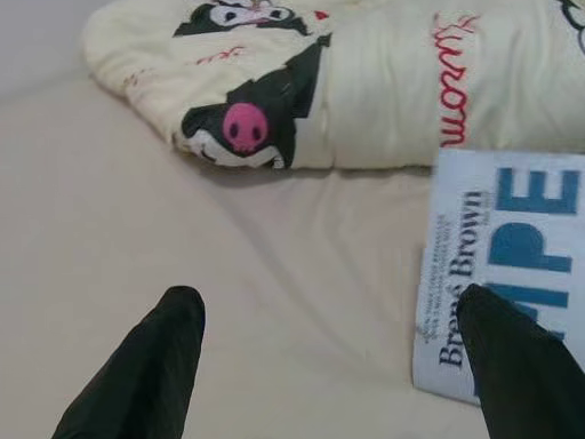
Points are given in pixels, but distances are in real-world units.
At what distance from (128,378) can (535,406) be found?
0.07 m

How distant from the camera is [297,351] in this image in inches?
11.37

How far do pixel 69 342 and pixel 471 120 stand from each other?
347 mm

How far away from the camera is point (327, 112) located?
38.4 centimetres

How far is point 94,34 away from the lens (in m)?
0.69

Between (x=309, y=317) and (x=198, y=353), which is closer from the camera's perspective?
(x=198, y=353)

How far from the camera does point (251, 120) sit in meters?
0.39

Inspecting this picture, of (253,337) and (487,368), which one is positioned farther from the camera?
(253,337)

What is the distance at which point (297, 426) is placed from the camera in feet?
0.83

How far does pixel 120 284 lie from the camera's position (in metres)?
0.36

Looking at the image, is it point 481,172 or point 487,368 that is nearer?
point 487,368

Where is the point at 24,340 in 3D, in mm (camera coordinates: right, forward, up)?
(-198, 338, -89)

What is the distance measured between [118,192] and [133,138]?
108 millimetres

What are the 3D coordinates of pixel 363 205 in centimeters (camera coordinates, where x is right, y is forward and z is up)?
(5.9, 38.4, 1.2)

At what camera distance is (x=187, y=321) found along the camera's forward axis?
0.314ft

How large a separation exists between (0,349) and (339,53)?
1.142 ft

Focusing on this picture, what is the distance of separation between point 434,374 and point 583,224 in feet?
0.36

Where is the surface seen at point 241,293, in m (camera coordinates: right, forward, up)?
(-0.037, 0.334, -0.054)

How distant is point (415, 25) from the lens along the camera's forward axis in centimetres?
39.3

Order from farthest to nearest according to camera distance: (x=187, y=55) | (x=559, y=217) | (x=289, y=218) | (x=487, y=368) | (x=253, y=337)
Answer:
(x=187, y=55) > (x=289, y=218) > (x=253, y=337) > (x=559, y=217) > (x=487, y=368)

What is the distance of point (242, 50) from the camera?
0.55 meters

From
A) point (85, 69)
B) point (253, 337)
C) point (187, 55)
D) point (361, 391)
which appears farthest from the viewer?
point (85, 69)

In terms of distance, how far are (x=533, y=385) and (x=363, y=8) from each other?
2.196ft
